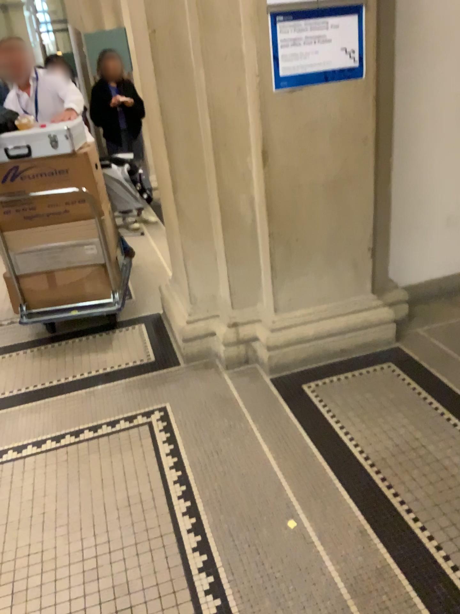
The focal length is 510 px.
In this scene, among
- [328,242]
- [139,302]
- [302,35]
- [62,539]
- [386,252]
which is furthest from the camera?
[139,302]

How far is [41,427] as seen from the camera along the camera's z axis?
2.39 metres

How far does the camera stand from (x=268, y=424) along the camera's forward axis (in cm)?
224

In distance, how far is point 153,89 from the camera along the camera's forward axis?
229cm

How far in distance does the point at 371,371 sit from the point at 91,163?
185 centimetres

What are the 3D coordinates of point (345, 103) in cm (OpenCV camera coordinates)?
(50, -88, 224)

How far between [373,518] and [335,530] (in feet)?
0.46

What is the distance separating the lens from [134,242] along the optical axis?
3.85 meters

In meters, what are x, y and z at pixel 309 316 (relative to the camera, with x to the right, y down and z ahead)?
(0.39, 0.06, 2.59)

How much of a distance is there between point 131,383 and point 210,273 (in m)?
0.70

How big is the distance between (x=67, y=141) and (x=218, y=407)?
1613 millimetres

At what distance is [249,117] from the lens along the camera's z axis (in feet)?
7.30

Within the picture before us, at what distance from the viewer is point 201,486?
1.95 meters

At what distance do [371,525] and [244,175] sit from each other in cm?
154

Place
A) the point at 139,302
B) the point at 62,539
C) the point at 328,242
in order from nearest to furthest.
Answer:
1. the point at 62,539
2. the point at 328,242
3. the point at 139,302

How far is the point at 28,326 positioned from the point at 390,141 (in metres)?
2.37

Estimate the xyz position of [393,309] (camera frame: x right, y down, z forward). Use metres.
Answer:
(0.87, 0.02, 2.75)

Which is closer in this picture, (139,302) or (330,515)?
(330,515)

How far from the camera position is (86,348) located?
306 centimetres

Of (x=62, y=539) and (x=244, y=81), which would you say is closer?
(x=62, y=539)

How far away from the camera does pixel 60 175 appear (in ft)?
9.04

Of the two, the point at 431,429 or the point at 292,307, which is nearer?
the point at 431,429

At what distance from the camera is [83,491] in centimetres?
199
